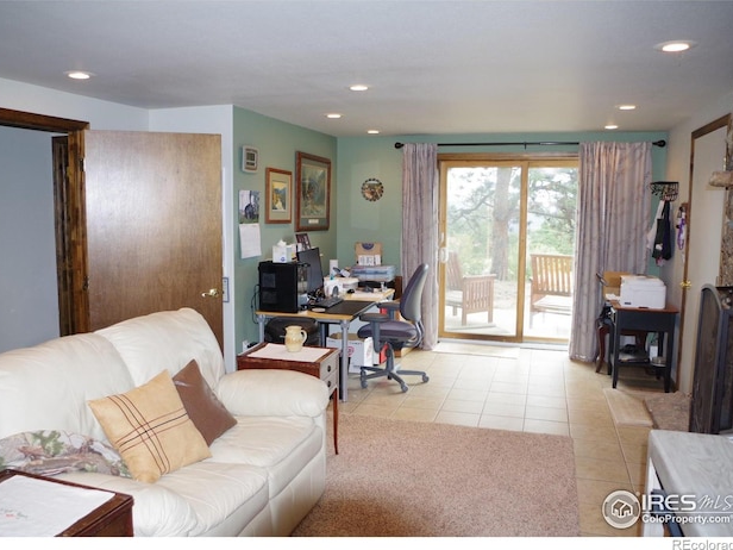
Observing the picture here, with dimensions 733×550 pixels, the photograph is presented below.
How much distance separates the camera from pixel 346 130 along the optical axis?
6129 mm

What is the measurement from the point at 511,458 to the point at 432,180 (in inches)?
138

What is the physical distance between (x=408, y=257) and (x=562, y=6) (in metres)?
4.39

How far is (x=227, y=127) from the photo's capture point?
469 centimetres

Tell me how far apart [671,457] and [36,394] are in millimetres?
2022

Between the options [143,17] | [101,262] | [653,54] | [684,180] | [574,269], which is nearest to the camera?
[143,17]

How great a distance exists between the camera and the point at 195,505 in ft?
6.73

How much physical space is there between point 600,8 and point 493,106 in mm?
2313

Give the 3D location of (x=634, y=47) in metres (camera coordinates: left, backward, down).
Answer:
(-1.26, -2.79, -1.07)

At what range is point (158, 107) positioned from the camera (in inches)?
192

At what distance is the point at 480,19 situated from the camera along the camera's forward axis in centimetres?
240

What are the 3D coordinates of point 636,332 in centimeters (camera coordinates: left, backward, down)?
(-249, -547, 53)

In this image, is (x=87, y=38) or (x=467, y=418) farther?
(x=467, y=418)

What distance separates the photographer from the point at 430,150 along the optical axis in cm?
637

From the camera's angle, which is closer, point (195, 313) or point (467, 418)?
point (195, 313)

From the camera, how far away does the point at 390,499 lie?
3.09 metres

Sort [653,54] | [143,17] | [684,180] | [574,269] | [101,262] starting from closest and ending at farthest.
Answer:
[143,17]
[653,54]
[101,262]
[684,180]
[574,269]

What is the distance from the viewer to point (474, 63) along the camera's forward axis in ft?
10.4

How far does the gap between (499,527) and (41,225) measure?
181 inches

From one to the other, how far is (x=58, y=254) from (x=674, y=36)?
484cm

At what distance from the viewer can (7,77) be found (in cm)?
369

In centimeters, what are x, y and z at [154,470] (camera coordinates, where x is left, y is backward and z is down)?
(80, -223, 74)

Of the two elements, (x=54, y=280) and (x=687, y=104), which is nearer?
(x=687, y=104)
